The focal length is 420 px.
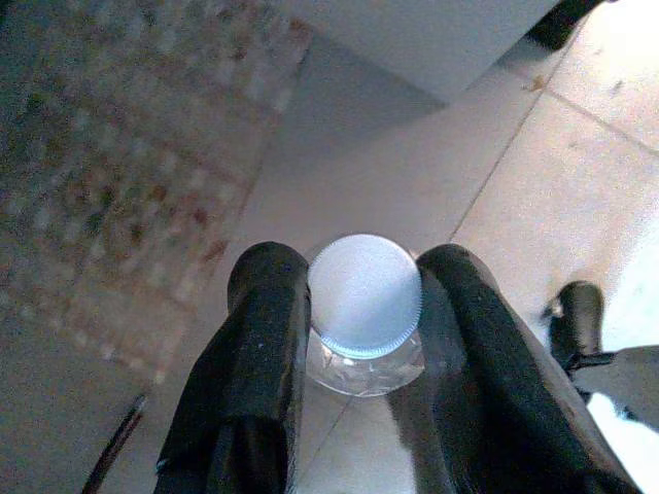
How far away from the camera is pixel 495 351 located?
0.06 meters

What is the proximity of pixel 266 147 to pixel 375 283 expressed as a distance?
58.1 cm

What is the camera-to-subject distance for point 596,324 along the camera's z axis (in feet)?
1.98

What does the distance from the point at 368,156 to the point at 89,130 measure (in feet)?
1.47

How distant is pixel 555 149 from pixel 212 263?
0.56 meters

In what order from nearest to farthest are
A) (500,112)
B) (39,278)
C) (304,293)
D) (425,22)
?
(304,293)
(425,22)
(500,112)
(39,278)

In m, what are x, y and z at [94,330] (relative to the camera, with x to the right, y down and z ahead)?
(-0.411, 0.149, 0.714)

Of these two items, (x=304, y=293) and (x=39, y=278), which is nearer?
(x=304, y=293)

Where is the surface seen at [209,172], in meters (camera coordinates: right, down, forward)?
(-0.194, -0.115, 0.658)

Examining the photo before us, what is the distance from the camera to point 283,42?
2.019ft

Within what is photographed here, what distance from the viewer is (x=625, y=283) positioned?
0.62 m

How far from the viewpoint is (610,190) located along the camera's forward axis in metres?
0.61

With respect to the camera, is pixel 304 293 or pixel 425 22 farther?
pixel 425 22

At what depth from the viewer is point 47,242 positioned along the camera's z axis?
2.274 feet

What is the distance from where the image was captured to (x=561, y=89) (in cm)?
59.4

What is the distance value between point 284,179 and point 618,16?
527mm

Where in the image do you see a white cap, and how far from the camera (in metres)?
(365, 293), 0.097 metres

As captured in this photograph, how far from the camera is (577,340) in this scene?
1.968 ft
